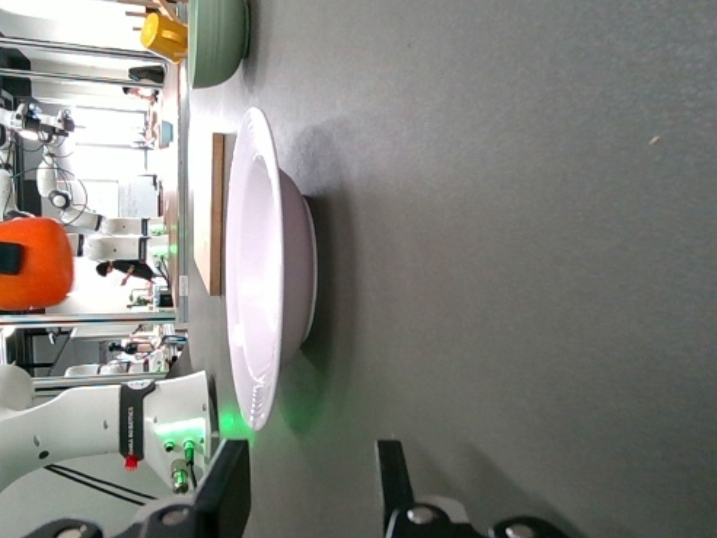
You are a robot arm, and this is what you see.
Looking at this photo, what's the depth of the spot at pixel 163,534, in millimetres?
Roughly 109mm
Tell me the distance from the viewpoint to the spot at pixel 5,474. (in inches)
Roughly 31.0in
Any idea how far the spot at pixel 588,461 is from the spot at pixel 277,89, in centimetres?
Roughly 39.5cm
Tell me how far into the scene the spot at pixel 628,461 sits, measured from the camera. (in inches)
Roughly 5.0in
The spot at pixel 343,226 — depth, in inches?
Roughly 12.0in
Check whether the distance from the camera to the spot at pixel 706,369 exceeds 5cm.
Yep
